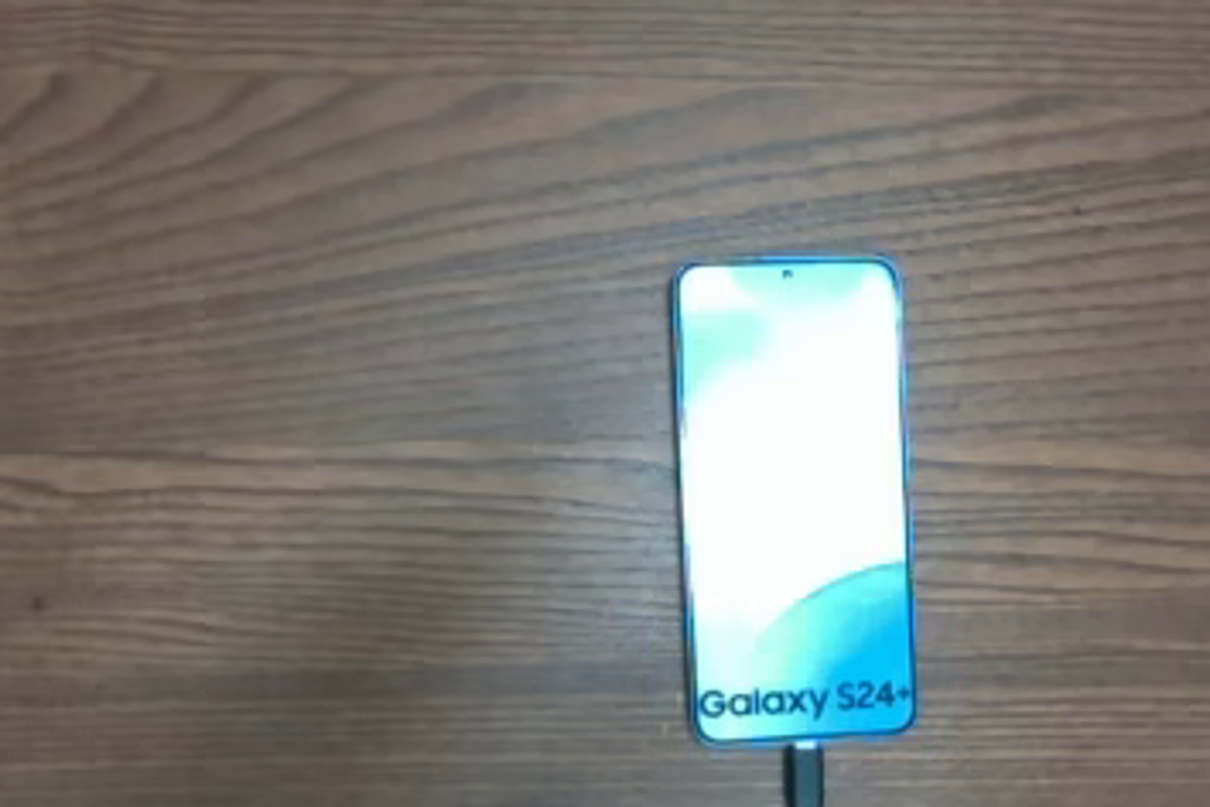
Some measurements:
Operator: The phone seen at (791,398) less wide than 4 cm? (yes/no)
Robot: no
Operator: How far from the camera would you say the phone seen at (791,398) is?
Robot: around 36.3 cm
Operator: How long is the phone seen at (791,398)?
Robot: around 15.6 cm
